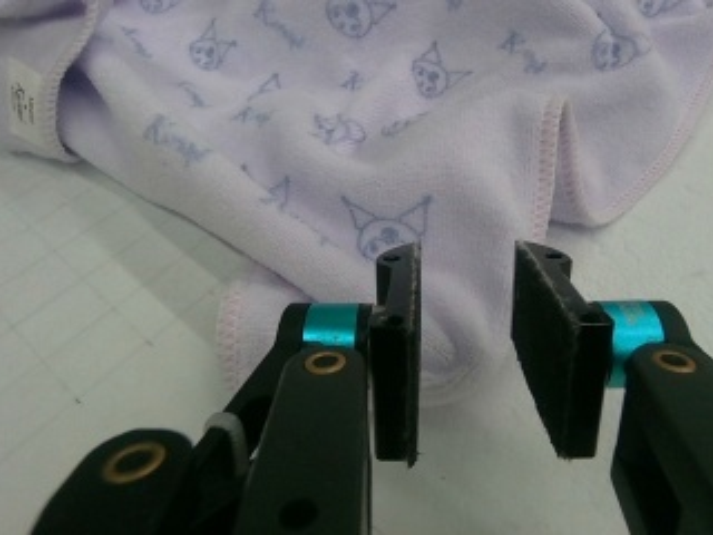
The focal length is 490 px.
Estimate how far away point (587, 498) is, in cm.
12.0
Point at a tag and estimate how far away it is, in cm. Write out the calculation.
Position in the image: (23, 76)
Edges: (23, 65), (26, 138)
Apparent size = √((26 - 23)² + (138 - 65)²) = 73 px
Real size ≈ 2.7 cm
Depth = focal length × real size / apparent size = 490 × 2.7 / 73 = 18.1 cm
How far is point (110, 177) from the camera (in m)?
0.191
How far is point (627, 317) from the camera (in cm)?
7.9
